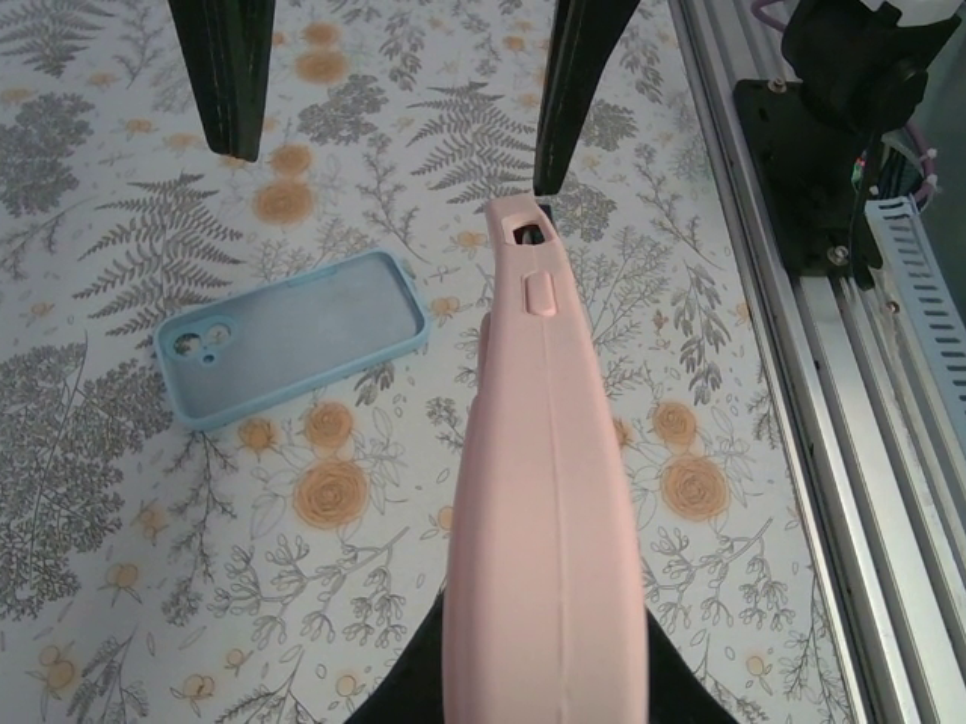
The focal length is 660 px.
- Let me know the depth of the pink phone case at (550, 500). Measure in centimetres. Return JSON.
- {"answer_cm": 6.1}
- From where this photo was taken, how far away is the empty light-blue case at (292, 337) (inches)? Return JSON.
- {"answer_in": 15.6}
